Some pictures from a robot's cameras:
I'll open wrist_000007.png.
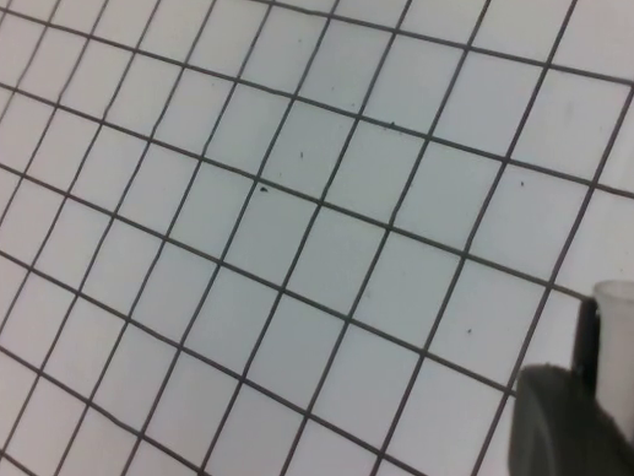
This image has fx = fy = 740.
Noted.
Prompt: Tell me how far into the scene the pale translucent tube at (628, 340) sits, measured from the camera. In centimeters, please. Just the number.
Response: 10.9

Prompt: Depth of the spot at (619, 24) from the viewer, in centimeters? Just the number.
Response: 33.3

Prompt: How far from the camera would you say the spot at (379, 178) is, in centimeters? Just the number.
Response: 36.1

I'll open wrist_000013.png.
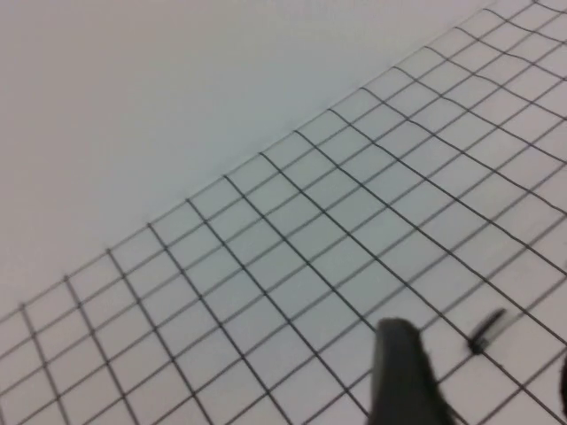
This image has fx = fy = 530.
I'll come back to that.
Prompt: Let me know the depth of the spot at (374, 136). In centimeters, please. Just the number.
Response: 58.1

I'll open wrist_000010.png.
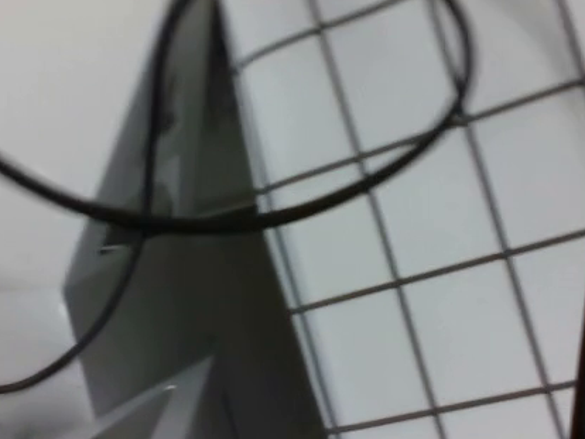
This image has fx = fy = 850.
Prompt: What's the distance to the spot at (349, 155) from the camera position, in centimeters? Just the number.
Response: 34.3

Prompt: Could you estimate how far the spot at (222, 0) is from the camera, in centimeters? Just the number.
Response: 36.1

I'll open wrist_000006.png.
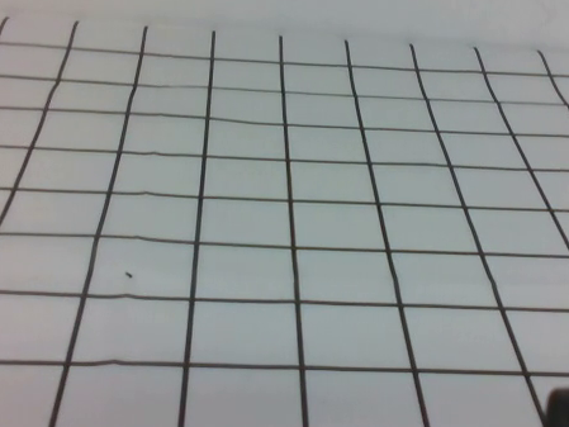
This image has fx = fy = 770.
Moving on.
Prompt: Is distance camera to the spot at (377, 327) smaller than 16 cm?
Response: no

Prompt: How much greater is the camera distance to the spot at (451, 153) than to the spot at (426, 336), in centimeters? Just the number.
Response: 14.0

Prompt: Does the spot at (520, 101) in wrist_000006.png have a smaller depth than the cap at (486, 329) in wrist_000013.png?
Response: no

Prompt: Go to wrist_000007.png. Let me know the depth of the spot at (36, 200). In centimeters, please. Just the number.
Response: 44.3

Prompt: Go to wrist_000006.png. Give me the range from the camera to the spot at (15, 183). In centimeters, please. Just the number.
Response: 47.3

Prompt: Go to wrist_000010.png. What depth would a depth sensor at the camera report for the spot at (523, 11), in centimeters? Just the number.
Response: 31.3

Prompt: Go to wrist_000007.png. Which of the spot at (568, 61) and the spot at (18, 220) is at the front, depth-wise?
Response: spot at (568, 61)

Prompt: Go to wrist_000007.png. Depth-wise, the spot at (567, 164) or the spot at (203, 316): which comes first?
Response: spot at (567, 164)

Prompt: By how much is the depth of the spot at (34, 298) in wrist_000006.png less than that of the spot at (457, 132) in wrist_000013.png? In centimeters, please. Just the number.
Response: 15.9

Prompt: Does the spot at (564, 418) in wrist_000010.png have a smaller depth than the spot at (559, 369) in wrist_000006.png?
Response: yes

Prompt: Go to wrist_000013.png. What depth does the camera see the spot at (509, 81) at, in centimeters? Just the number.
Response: 58.2

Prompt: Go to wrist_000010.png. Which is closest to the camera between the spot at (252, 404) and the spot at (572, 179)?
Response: spot at (572, 179)

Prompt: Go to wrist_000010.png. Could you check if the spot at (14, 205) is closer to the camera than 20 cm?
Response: no

